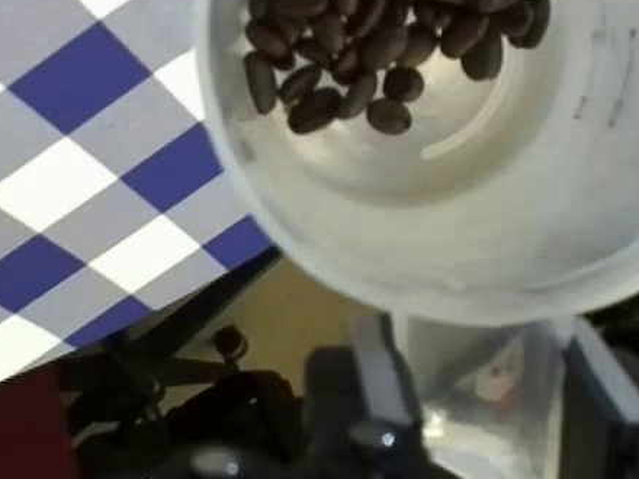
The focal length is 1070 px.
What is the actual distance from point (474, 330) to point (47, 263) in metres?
0.33

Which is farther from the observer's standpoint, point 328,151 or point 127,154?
point 127,154

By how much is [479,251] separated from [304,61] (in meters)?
0.04

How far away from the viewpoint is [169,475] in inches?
4.72

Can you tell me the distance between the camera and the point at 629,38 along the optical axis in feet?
0.56

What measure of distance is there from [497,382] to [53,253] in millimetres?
322

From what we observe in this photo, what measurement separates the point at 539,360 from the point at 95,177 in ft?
0.98

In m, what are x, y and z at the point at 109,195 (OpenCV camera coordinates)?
(-0.087, -0.018, 0.439)

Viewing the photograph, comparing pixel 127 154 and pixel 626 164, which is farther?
pixel 127 154

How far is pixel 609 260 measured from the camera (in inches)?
6.19

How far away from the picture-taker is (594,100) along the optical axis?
177 mm

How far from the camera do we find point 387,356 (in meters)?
0.15

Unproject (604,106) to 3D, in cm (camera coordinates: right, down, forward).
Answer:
(4.6, -2.1, 17.5)

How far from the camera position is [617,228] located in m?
0.16

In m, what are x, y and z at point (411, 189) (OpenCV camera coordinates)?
(0.016, -0.009, 0.191)

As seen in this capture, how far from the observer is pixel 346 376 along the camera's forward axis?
14.8cm

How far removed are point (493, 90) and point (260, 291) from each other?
1.57m

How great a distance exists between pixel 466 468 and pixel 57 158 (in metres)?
0.28

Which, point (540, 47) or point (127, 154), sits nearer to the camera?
point (540, 47)

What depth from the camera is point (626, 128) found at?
0.17m

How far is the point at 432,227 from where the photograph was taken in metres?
0.18
